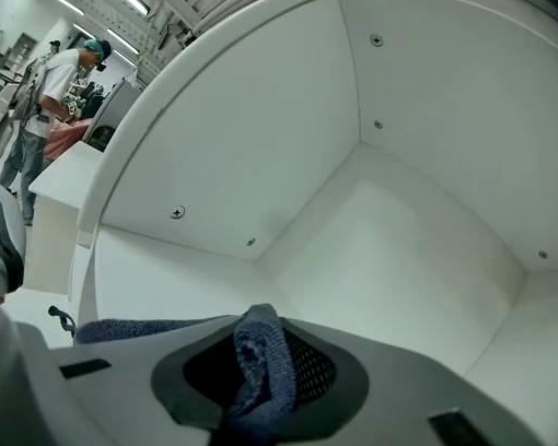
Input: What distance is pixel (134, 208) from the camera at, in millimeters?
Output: 103 millimeters
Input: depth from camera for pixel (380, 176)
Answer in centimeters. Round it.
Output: 25 centimeters
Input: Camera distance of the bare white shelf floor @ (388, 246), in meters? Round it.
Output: 0.22 meters
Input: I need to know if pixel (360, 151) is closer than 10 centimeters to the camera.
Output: No
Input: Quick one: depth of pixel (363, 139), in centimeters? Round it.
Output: 28 centimeters
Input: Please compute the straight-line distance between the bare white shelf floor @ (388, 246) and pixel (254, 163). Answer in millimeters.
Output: 216 millimeters
